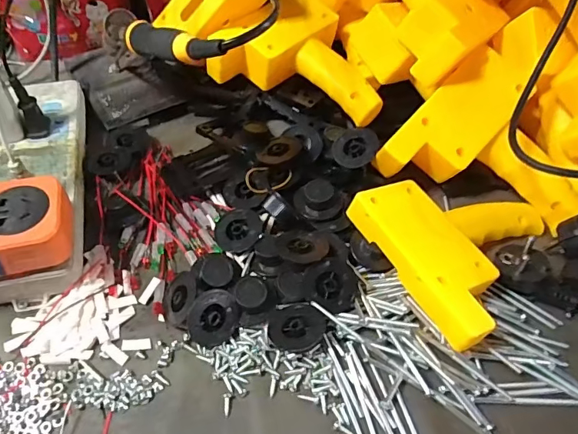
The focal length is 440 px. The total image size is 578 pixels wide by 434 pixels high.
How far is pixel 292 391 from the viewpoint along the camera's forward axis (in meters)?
0.285

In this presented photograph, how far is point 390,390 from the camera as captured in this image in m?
0.291

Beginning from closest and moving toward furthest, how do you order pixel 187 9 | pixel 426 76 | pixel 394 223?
pixel 394 223 < pixel 426 76 < pixel 187 9

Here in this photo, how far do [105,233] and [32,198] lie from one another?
70 mm

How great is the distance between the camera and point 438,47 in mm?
375

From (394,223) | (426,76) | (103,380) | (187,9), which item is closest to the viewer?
(103,380)

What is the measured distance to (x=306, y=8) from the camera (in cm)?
47.2

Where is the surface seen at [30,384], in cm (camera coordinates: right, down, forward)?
(-16.8, 10.9, 26.8)

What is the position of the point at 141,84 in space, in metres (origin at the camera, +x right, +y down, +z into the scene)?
(-0.161, -0.143, 0.470)

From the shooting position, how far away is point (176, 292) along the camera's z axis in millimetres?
308

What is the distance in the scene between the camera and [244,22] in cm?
44.6

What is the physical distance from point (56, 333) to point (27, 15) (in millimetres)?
377

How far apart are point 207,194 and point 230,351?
0.150 m

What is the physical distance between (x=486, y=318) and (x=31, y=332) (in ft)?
0.993

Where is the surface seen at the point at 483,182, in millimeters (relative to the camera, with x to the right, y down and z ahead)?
(176, -31, 427)

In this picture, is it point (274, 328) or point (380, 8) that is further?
point (380, 8)

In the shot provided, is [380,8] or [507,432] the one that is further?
[380,8]

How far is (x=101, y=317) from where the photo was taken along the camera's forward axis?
0.990ft

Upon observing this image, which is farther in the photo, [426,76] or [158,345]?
[426,76]

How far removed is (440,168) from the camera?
1.270ft

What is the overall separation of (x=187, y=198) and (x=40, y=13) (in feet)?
0.993

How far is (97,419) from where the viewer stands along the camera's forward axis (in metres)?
0.262

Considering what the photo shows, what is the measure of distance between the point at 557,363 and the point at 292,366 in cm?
17.9
